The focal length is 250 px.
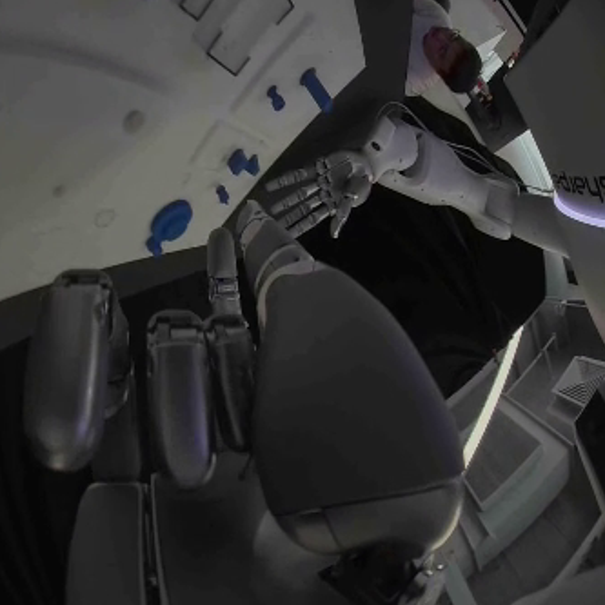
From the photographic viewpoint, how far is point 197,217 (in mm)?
344

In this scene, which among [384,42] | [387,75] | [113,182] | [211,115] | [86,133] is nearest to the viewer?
[86,133]

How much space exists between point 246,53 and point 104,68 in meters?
0.105

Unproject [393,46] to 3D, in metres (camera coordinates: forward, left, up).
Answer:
(0.291, -0.151, 0.316)

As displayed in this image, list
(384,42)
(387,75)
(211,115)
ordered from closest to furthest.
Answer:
(211,115)
(384,42)
(387,75)

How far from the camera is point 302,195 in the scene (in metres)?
0.458

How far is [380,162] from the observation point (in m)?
0.432

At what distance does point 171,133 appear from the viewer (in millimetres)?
184

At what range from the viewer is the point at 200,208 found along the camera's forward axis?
0.331m

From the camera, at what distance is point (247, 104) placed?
0.221 metres

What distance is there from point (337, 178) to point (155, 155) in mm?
344

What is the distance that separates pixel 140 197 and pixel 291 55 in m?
0.196

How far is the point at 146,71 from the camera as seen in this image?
119mm

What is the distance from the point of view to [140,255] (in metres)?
0.298

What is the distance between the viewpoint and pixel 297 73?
223 mm

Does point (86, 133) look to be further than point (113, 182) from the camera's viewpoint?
No

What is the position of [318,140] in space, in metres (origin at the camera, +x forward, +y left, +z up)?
(0.416, -0.034, 0.238)

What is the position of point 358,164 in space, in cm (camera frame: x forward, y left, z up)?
(44.8, -11.4, 21.5)

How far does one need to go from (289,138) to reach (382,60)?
0.187 m

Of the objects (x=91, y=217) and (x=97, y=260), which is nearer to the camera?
(x=91, y=217)

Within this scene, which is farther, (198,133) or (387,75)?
(387,75)

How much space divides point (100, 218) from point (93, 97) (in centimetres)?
12.6

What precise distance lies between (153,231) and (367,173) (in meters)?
0.389
